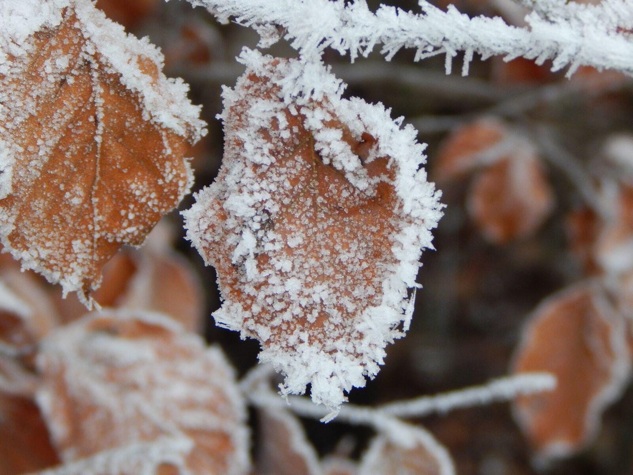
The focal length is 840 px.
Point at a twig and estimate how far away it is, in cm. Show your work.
Position in the image: (410, 406)
Endpoints: (253, 403), (554, 386)
Apparent span = sqrt((554 - 253)^2 + (403 - 386)^2) = 301 px
Actual span: about 6.5 cm
Depth = focal length * actual span / apparent span = 840 * 6.5 / 301 = 18.1 cm
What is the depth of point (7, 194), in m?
0.118
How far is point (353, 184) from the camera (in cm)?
11.8
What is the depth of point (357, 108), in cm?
11.7
